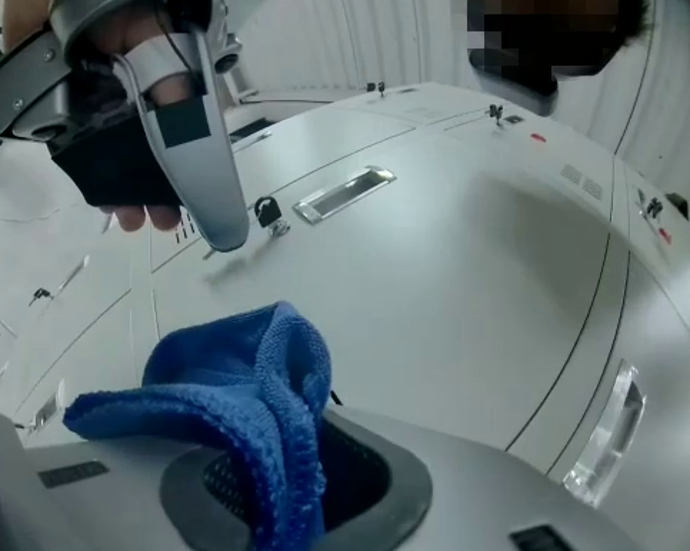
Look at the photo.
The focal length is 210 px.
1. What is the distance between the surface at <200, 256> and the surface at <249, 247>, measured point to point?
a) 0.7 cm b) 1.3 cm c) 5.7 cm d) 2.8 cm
c
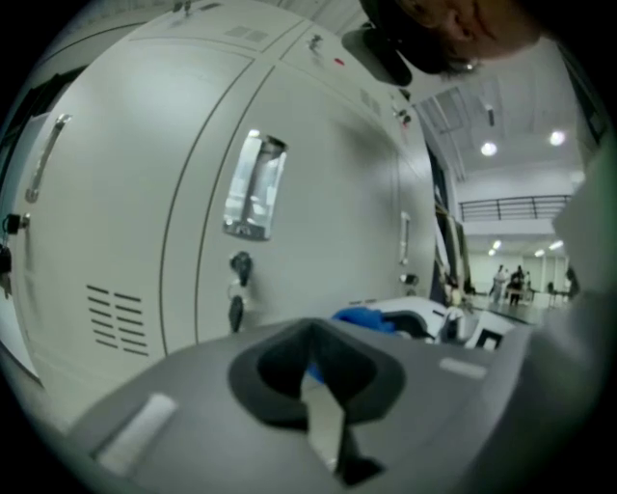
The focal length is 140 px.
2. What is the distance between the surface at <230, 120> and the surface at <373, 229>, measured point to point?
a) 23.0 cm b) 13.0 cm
a
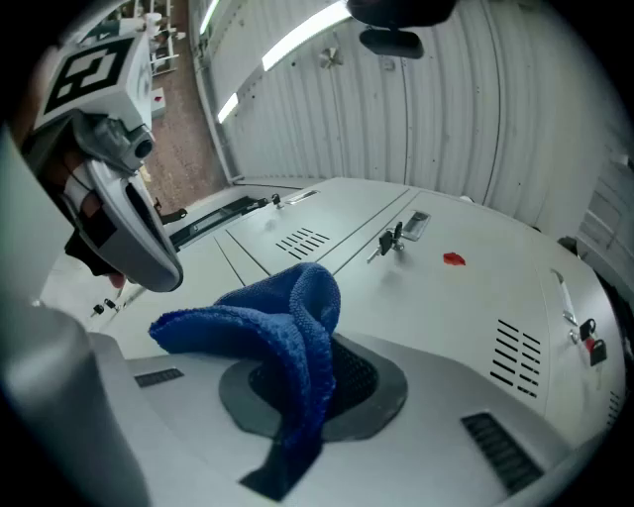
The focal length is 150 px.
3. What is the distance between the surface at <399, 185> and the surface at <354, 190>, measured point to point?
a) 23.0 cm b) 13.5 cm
b
